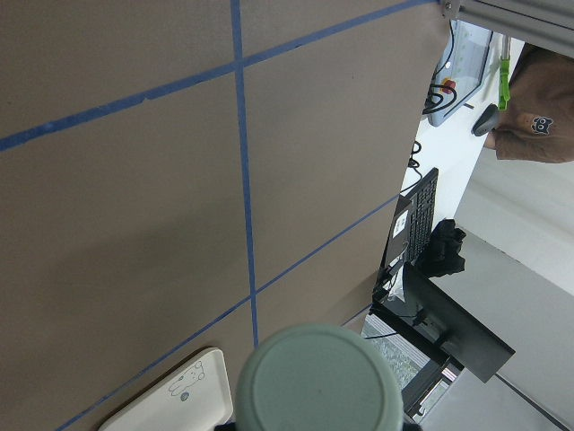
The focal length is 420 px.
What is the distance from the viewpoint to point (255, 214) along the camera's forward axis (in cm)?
57.1

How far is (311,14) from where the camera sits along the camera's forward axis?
446mm

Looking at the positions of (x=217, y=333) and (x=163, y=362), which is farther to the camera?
(x=217, y=333)

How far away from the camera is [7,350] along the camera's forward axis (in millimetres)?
413

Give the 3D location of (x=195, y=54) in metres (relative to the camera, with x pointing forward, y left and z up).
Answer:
(0.378, 0.083, 0.148)

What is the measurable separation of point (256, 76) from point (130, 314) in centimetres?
31.8

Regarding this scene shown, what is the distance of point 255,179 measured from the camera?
53.0 centimetres

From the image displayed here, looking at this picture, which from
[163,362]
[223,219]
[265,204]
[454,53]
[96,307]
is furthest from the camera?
[454,53]

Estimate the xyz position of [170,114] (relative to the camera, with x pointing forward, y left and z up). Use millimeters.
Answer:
(395, 110, 97)

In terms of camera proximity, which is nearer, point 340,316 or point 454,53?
point 454,53

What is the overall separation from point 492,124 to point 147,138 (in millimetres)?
1202

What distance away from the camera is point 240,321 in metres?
0.708

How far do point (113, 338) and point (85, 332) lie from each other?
0.146 feet

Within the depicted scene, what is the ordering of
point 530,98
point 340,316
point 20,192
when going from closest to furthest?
point 20,192 → point 340,316 → point 530,98

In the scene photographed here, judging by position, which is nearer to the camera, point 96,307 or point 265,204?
point 96,307

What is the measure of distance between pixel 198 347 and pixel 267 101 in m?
0.406

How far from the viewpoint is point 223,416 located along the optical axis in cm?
87.0

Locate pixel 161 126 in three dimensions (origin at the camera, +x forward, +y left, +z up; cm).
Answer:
(39.5, 11.9, 8.6)

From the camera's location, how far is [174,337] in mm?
598

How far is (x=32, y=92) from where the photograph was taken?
30.4 cm

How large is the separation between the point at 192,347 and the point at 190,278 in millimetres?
155

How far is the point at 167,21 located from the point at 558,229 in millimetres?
2596

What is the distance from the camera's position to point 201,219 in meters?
0.503
